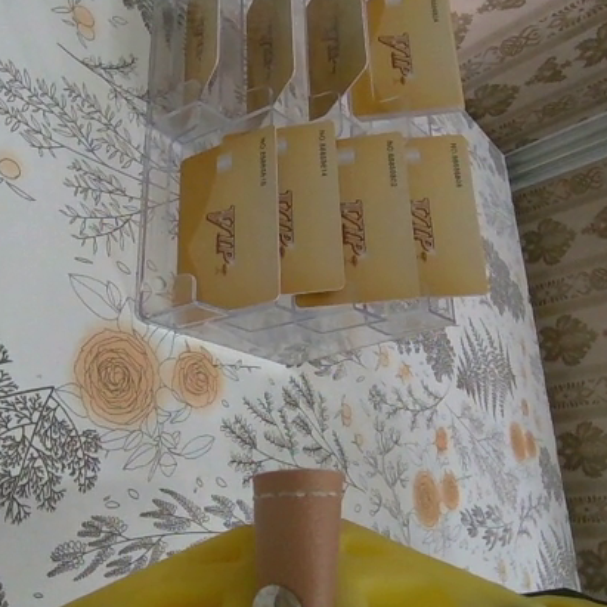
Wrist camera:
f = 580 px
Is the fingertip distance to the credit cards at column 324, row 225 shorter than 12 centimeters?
No
